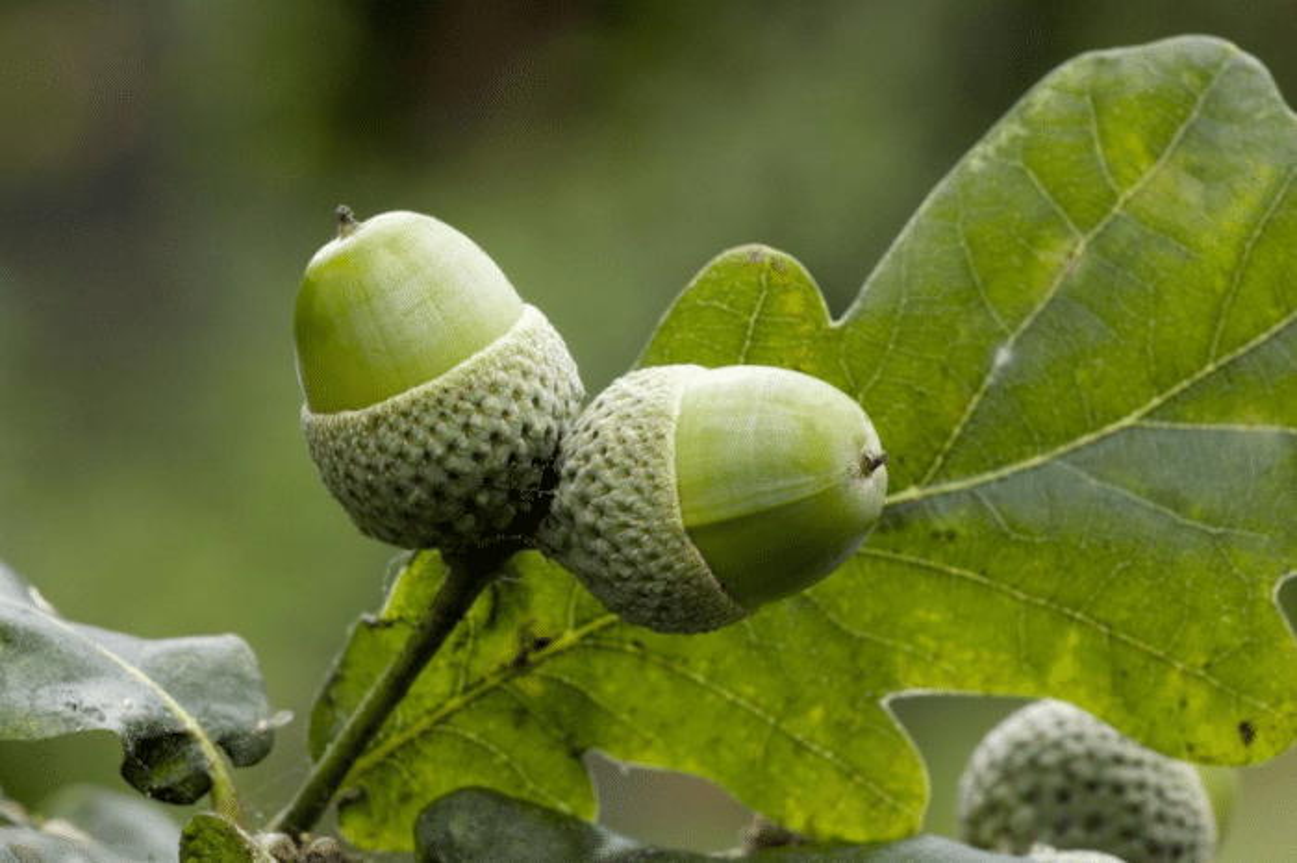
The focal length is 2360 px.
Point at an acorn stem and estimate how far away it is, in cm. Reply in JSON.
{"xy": [391, 684], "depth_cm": 17.8}
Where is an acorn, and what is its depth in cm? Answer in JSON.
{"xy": [712, 491], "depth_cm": 16.2}
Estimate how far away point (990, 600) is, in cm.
19.0
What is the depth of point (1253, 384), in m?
0.185
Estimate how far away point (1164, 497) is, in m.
0.186
